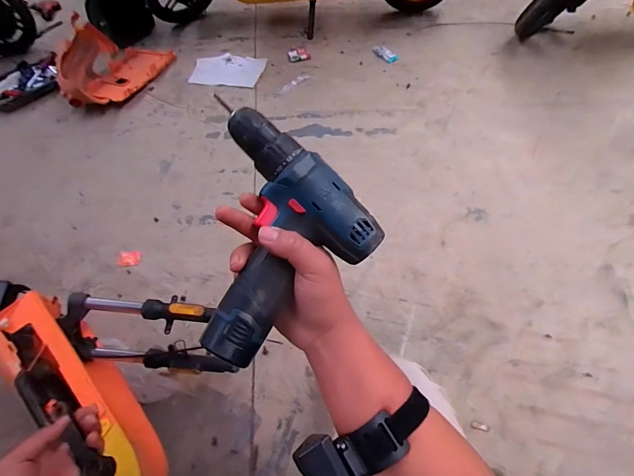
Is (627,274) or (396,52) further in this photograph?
(396,52)

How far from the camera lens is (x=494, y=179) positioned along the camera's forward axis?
1.243 metres

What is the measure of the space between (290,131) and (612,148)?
3.826 feet

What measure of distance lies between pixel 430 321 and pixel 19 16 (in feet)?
7.821

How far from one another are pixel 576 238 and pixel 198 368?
1120 mm

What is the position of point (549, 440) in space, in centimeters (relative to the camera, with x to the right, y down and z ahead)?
(51.2, 44.6, 79.8)

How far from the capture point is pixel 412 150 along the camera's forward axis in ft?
4.355

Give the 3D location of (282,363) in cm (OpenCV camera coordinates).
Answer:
(-8.5, 30.8, 88.9)

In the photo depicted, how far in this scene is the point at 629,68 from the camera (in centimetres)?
157.6

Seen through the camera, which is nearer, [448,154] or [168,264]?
[168,264]

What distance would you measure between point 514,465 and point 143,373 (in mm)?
855

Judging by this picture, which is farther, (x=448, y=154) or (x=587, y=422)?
(x=448, y=154)

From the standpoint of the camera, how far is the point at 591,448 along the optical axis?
31.04 inches

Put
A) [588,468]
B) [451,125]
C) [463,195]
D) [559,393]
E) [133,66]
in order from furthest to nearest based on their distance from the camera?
[133,66], [451,125], [463,195], [559,393], [588,468]

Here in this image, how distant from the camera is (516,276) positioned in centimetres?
105.4

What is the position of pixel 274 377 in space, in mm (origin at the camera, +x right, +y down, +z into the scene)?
(-104, 337, 875)

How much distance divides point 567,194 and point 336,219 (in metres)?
1.171

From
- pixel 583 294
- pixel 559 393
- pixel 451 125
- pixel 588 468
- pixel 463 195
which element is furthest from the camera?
pixel 451 125

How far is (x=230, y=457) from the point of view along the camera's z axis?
0.802 metres

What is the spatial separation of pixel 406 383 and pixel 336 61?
163.4 cm

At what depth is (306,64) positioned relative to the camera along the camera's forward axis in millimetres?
1691

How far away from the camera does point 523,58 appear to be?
1655mm

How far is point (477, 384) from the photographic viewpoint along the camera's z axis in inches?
34.79
